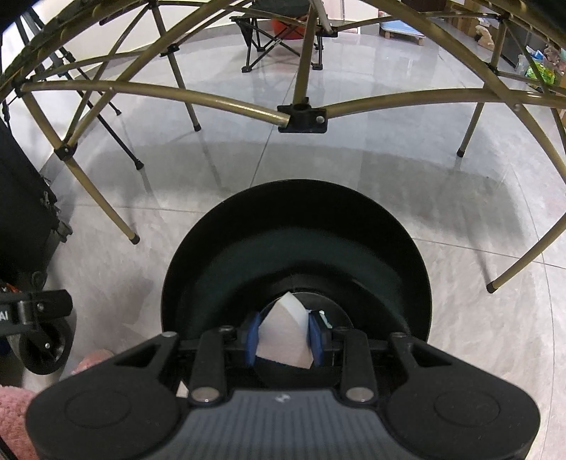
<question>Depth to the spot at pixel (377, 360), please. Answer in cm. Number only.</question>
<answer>8.6</answer>
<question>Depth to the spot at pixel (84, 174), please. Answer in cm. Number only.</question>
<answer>36.9</answer>
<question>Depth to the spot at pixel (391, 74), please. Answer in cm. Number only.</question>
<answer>89.0</answer>
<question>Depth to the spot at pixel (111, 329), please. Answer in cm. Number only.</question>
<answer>48.2</answer>
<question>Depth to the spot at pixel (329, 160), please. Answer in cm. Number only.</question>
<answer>64.3</answer>
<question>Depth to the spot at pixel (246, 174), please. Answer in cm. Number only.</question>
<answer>64.4</answer>
